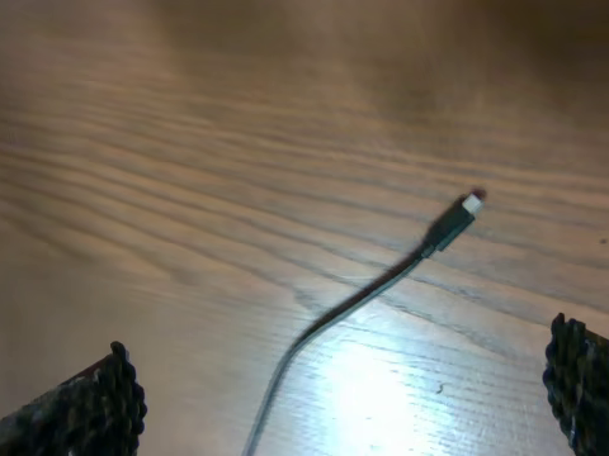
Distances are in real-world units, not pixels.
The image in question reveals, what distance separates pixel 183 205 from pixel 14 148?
138 millimetres

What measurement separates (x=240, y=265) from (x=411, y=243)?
97 millimetres

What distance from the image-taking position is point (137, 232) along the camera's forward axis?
0.259 meters

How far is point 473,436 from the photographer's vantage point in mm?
201

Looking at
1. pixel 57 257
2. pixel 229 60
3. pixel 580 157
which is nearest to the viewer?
pixel 580 157

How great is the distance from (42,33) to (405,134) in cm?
23.6

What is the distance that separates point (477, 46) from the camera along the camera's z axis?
0.579 ft

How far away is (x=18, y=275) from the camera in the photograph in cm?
30.3

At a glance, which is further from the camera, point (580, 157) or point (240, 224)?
point (240, 224)

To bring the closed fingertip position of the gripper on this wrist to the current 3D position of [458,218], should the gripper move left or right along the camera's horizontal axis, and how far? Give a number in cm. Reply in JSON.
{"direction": "right", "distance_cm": 6.6}

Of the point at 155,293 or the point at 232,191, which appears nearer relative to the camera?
the point at 232,191

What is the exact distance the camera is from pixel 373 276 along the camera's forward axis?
0.683ft

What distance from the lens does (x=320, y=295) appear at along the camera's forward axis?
0.220m

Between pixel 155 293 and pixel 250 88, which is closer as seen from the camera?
pixel 250 88

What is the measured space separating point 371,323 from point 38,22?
0.273m

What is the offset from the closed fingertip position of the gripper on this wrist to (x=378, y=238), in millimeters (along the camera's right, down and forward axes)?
(32, -29, 110)

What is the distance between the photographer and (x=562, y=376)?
0.080 metres

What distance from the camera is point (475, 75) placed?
179mm

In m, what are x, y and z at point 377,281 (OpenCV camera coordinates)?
(0.037, 0.027, 0.208)

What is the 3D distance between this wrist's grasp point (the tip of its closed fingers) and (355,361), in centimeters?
13.1

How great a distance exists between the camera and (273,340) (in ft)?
0.770

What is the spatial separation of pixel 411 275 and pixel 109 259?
0.624 ft

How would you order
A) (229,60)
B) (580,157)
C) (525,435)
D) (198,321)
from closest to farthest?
(580,157)
(525,435)
(229,60)
(198,321)

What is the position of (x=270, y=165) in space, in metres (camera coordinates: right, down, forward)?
(-0.017, -0.033, 0.220)

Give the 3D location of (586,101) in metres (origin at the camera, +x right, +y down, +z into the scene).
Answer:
(0.118, -0.053, 0.164)

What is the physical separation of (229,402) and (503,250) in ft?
0.591

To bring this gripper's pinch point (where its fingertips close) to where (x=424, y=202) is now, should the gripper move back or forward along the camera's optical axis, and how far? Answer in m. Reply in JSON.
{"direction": "forward", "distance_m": 0.099}
